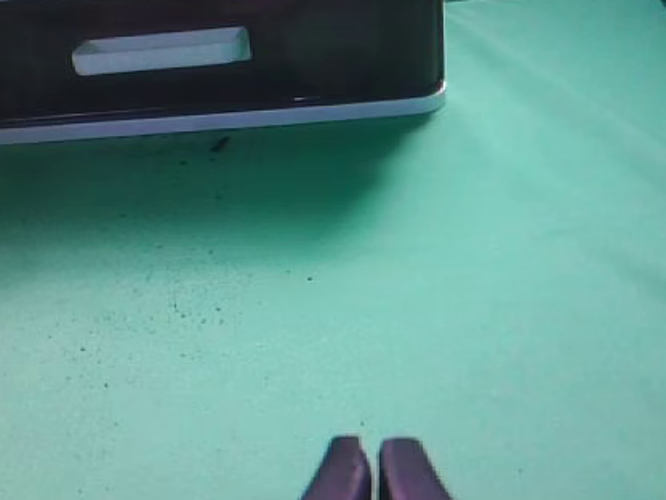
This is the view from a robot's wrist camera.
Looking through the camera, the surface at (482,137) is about 47 cm away.
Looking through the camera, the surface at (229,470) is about 30 cm away.
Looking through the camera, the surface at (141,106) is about 50 cm away.
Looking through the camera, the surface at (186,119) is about 50 cm away.
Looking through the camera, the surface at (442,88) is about 49 cm away.
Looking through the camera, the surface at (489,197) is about 42 cm away.
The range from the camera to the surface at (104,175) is 48 cm.
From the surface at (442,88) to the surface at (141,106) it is 19 cm.
